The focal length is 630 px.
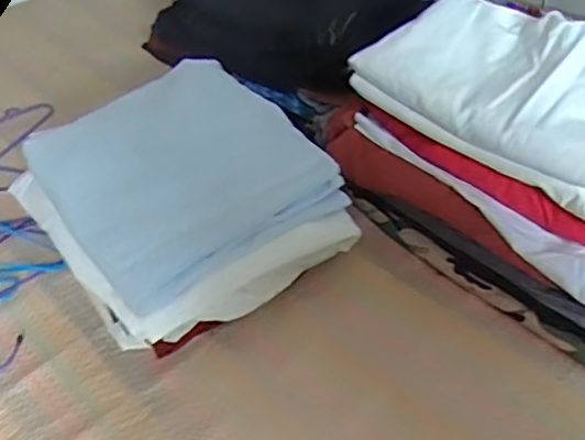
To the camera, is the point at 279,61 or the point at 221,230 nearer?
the point at 221,230

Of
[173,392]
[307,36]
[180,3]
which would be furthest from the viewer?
[180,3]

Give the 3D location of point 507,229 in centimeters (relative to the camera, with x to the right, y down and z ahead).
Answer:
(25.0, 1.1, 73.0)

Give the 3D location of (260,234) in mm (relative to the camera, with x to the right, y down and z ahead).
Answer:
(-37, 17, 721)

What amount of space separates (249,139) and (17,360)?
1.255ft

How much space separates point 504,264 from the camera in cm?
73.6

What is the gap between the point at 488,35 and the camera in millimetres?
819

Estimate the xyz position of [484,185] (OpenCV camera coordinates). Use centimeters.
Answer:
(22.8, -4.1, 74.6)

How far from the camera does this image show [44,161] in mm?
762

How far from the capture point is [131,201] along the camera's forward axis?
0.737m

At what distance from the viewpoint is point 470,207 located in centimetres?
74.9

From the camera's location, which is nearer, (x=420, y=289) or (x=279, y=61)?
(x=420, y=289)

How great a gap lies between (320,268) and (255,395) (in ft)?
0.588

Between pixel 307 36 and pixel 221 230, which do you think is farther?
pixel 307 36

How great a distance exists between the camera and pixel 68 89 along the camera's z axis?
112.4 centimetres

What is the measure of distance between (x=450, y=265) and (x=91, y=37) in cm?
84.6

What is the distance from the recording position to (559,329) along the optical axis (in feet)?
2.297

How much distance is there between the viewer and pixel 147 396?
690 mm

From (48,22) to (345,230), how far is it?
77.3 cm

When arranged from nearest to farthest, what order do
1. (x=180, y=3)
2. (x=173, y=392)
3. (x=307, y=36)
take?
1. (x=173, y=392)
2. (x=307, y=36)
3. (x=180, y=3)

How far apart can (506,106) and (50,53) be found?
0.835 m

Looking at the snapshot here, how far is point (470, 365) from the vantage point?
717 mm

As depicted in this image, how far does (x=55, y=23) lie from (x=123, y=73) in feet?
0.508
